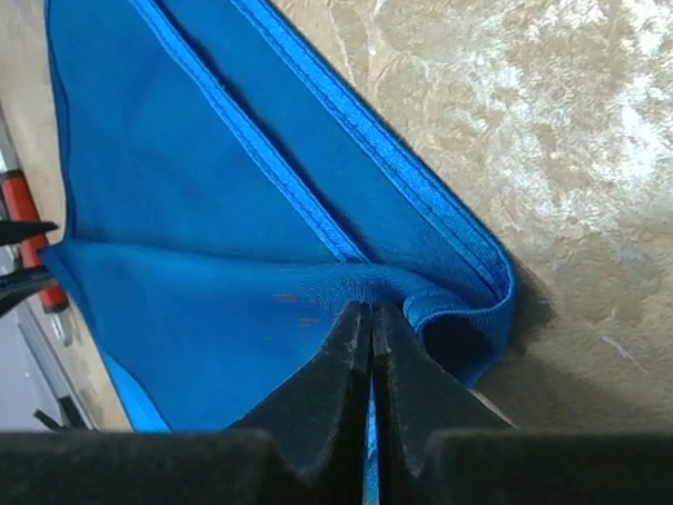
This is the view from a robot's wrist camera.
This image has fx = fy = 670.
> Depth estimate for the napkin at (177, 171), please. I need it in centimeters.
The napkin at (177, 171) has a depth from the camera of 23.3 cm.
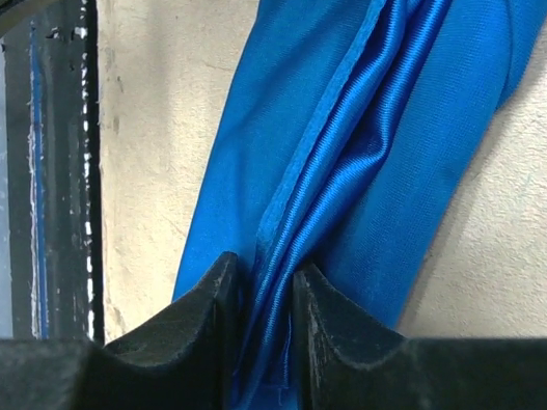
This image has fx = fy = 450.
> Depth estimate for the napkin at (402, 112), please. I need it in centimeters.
The napkin at (402, 112) has a depth from the camera of 12.0 cm.
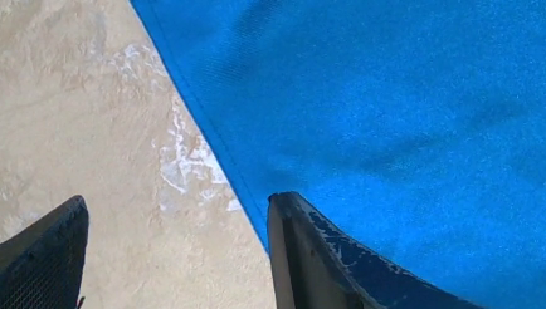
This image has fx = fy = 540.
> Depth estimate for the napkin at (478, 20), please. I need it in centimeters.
The napkin at (478, 20) has a depth from the camera of 17.8 cm.
